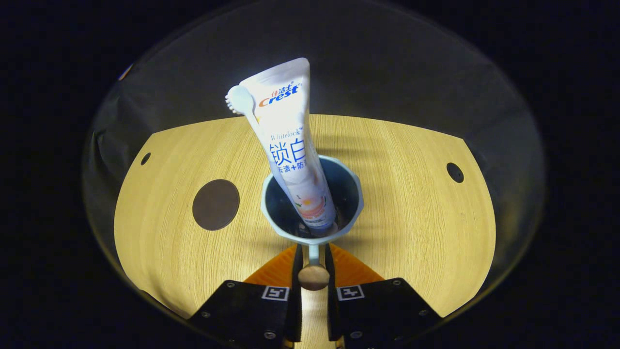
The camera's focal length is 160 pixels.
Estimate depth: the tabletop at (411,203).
0.203 m.
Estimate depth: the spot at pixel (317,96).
0.264 m.
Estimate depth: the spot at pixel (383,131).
0.282 m.
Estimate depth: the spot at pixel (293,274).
0.093 m.
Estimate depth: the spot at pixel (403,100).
0.231 m.
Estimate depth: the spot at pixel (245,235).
0.184 m.
